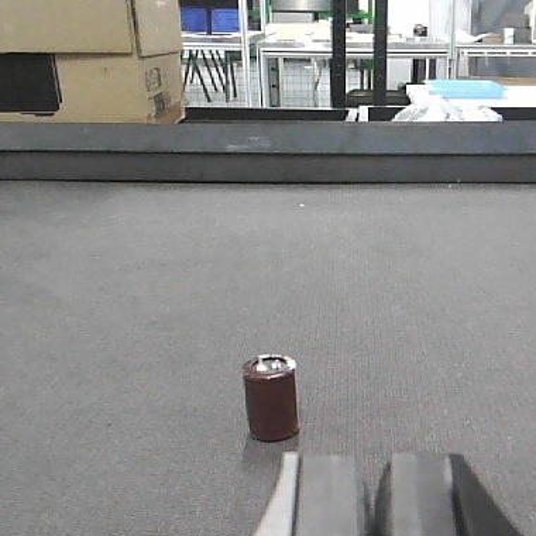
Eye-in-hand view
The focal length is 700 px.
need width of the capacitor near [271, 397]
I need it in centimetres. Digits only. 2.8
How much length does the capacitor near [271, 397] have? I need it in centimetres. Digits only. 5.0
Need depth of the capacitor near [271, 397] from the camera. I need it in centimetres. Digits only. 38.6
